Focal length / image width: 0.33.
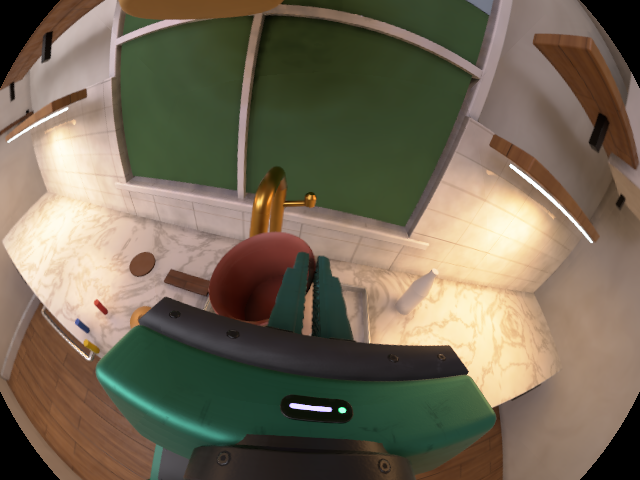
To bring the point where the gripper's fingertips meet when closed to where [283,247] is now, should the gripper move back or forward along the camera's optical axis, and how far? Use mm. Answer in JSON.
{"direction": "forward", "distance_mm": 40}

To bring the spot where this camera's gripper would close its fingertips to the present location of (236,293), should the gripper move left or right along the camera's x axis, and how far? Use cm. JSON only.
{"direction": "left", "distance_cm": 9.4}

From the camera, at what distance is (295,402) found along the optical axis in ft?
0.142

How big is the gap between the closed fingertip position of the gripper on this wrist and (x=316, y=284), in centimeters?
4.6

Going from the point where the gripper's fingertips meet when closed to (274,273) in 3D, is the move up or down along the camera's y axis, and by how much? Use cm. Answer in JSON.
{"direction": "down", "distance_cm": 2.1}

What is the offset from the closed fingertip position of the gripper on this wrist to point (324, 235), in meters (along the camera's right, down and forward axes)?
(0.025, -0.041, 0.569)

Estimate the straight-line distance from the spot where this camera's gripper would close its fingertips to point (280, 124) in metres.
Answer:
0.510

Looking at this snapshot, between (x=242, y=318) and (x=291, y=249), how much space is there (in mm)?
106

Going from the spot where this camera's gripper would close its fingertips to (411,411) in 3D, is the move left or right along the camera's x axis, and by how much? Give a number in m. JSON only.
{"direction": "right", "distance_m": 0.035}

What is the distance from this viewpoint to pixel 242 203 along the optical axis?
699mm

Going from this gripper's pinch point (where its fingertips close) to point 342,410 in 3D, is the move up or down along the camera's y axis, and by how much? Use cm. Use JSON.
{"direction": "down", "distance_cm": 2.0}

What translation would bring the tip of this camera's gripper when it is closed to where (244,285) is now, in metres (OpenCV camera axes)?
(-0.089, 0.034, 0.052)

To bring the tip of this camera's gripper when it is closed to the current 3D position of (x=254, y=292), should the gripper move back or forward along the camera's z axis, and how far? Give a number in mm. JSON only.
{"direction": "forward", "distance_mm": 67}

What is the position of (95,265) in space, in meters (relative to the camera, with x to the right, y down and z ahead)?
(-0.934, 0.106, 0.528)

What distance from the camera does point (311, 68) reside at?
43.6cm

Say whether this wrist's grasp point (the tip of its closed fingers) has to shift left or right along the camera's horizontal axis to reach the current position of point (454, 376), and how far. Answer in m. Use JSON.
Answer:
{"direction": "right", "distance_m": 0.060}

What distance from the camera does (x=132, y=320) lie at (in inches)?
17.96

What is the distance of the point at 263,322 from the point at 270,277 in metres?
0.126

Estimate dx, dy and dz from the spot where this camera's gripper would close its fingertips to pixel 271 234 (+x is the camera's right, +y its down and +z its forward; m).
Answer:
(-0.047, -0.031, 0.035)

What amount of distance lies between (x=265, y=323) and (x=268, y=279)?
0.422 ft
